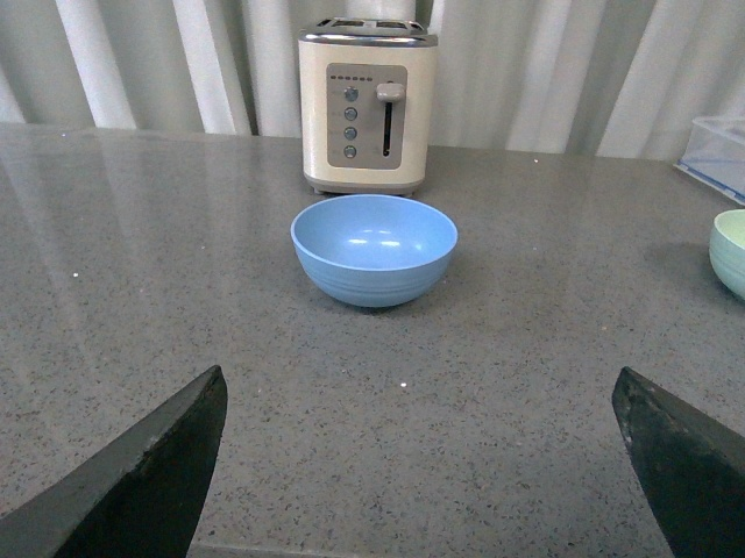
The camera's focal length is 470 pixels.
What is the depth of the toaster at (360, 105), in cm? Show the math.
True size: about 14.8 cm
Opposite edges: (301, 104), (431, 107)
Size in pixels = sqrt((431 - 301)^2 + (107 - 104)^2) = 130 px
Depth = focal length * true size / size in pixels = 470 * 14.8 / 130 = 53.5 cm
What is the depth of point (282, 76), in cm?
74.0
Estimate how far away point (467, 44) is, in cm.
69.6
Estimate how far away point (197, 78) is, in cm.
75.2
